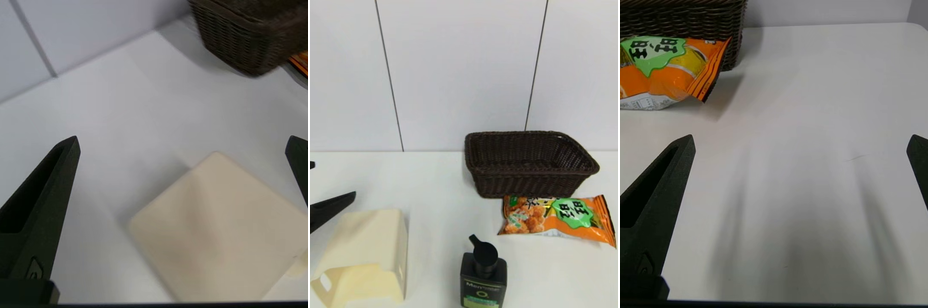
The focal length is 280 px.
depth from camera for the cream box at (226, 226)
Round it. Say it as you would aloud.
Twenty-one centimetres

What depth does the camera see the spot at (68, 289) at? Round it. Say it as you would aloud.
Twenty-nine centimetres

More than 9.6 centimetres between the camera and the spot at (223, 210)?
Yes

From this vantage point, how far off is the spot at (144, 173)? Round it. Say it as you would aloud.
Thirty-five centimetres

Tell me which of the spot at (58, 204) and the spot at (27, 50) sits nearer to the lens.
The spot at (58, 204)

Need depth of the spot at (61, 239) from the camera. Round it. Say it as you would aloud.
Thirty-two centimetres

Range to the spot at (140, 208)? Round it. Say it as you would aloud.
Thirty-three centimetres

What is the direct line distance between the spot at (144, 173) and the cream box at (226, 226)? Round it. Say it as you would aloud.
Sixteen centimetres

